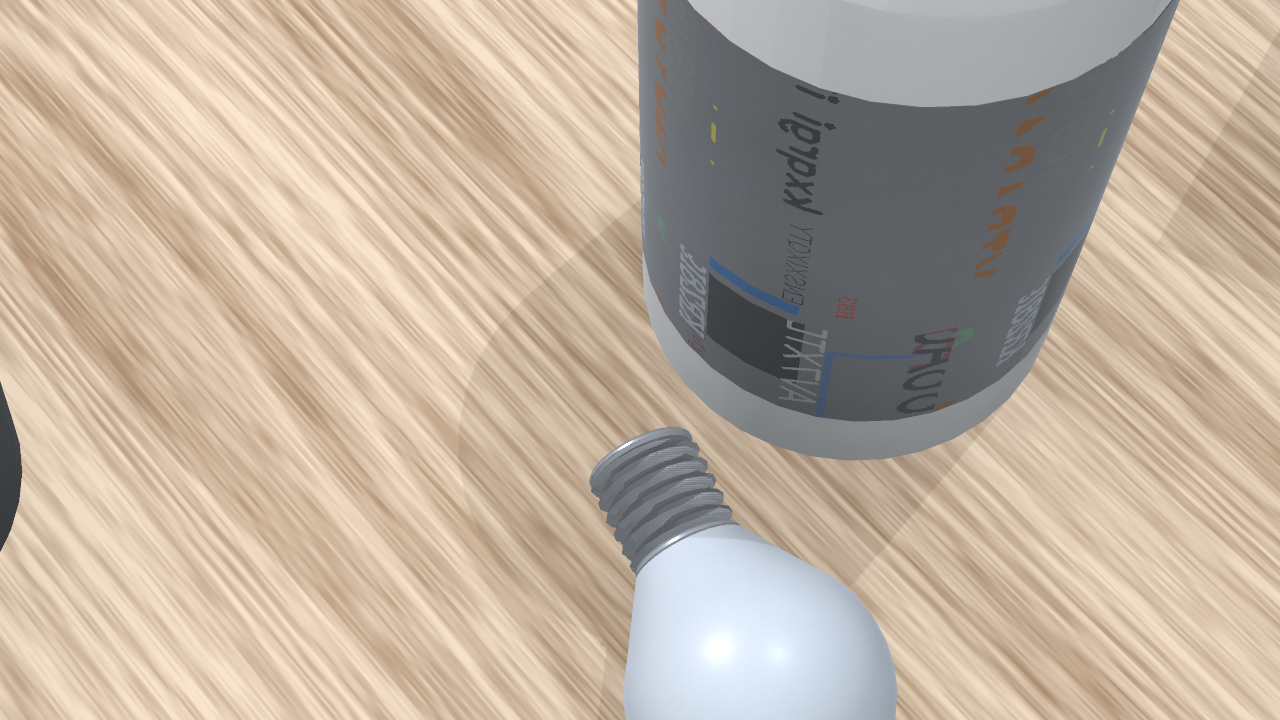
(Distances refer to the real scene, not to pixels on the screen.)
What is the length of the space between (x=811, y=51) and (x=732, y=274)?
5.8 cm

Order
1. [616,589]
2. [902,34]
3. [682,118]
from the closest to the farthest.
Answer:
[902,34]
[682,118]
[616,589]

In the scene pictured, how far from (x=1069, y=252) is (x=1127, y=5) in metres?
0.065

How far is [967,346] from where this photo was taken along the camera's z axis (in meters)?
0.276

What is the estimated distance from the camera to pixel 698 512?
10.81 inches

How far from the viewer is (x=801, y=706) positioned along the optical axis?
0.253 meters

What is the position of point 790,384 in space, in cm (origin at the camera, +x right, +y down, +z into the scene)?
(2.2, 0.4, 28.6)

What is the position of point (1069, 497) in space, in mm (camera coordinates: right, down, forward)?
(66, 21, 303)

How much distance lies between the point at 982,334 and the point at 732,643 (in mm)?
57

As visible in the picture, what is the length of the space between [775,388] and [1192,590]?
70 millimetres

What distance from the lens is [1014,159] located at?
230mm

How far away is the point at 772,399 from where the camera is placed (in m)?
0.293

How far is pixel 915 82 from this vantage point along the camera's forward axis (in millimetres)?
213

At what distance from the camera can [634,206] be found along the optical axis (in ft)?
1.071

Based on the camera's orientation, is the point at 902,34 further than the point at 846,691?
No

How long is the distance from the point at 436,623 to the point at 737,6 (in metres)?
0.120

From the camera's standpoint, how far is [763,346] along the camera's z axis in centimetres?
28.0

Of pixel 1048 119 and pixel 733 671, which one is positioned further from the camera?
pixel 733 671

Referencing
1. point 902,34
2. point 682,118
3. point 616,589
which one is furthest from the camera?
point 616,589

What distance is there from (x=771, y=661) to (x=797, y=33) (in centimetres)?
8.5

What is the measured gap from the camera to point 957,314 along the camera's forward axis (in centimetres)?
26.4

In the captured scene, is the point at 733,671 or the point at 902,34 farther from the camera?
the point at 733,671

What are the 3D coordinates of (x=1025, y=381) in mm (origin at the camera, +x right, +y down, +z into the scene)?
(61, 3, 312)
